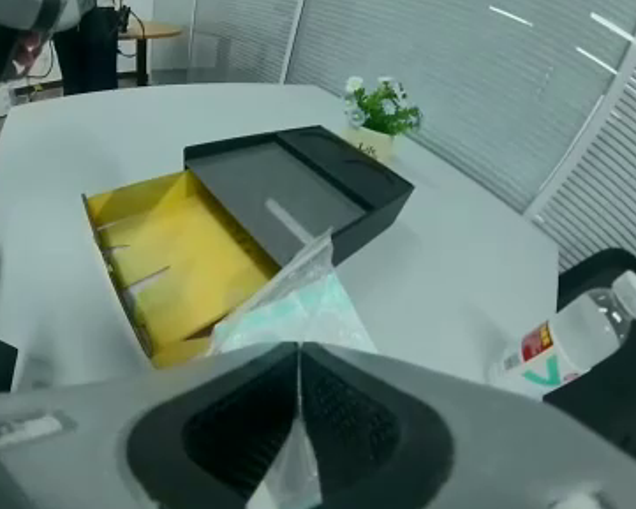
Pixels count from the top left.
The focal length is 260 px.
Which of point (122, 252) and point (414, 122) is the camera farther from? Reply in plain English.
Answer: It's point (414, 122).
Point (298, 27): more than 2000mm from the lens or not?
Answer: no
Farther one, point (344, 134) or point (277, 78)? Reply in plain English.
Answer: Point (277, 78) is further away.
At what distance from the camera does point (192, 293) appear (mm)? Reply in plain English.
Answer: Roughly 243mm.
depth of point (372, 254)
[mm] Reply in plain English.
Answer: Close to 364mm.
